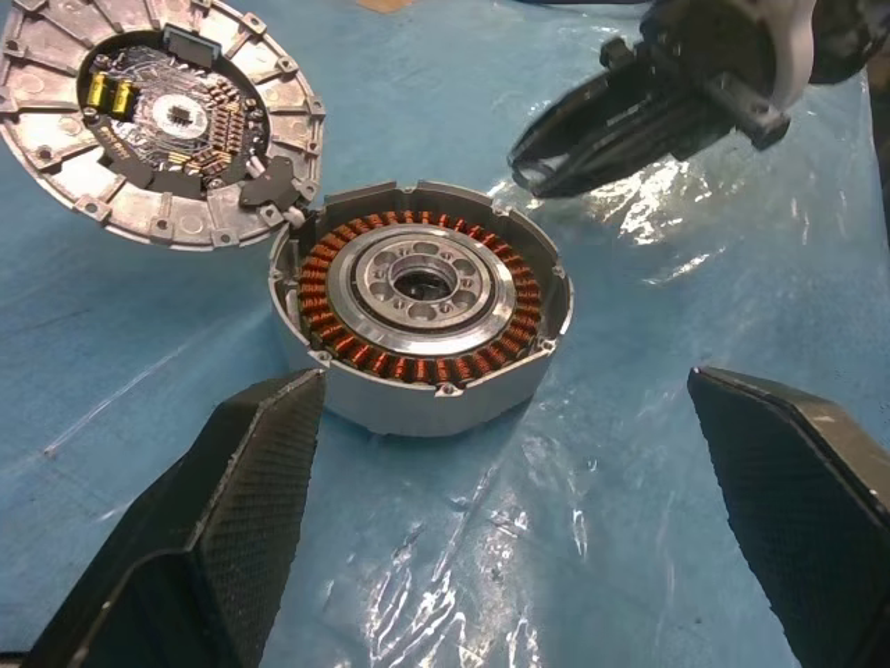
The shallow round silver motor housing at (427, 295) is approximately 9 cm in width.
